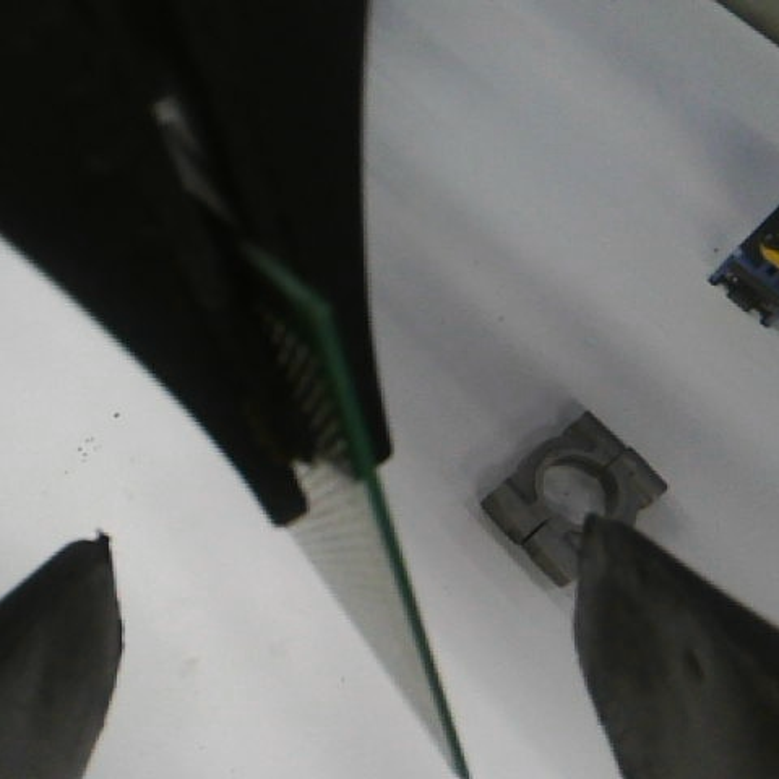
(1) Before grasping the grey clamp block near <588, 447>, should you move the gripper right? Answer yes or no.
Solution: Yes
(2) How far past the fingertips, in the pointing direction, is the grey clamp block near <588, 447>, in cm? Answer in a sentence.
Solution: Projected onto the approach axis, the distance from the fingertips to the grey clamp block near <588, 447> comes to 15 centimetres.
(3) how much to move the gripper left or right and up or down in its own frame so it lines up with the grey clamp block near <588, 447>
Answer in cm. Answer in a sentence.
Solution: It's 9 centimetres to the right and 5 centimetres down in the gripper's frame.
